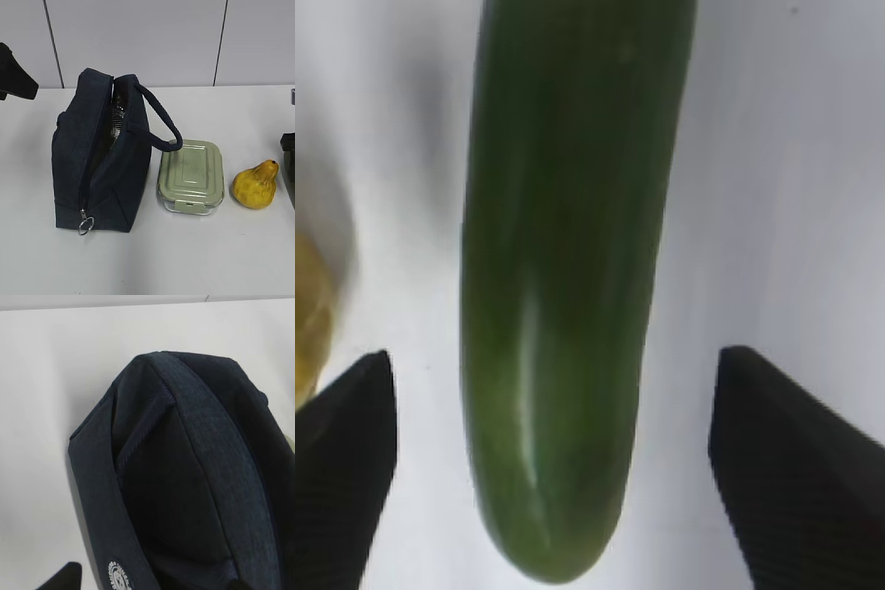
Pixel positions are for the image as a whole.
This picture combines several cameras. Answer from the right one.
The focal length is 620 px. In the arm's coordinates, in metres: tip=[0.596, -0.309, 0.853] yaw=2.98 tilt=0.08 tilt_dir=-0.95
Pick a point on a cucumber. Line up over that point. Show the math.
Cucumber: pixel (558, 297)
Spot straight below the gripper: (556, 351)
Gap right in the picture ≈ 0.001 m
Gap up in the picture ≈ 0.012 m
Picture right, in the arm's axes = (cos(yaw), sin(yaw)) = (cos(2.98), sin(2.98)) = (-0.987, 0.161)
Picture up, in the arm's axes = (-sin(yaw), cos(yaw)) = (-0.161, -0.987)
Move = gap right · picture right + gap up · picture up = 0.001 · (-0.987, 0.161) + 0.012 · (-0.161, -0.987) = (-0.003, -0.012) m
Target = tip + move = (0.596, -0.309) + (-0.003, -0.012) = (0.593, -0.321) m
Distance to move = √((-0.003)² + (-0.012)²) = 0.012 m
Lined up already (within 0.02 m)? 0.012 < 0.02, so yes
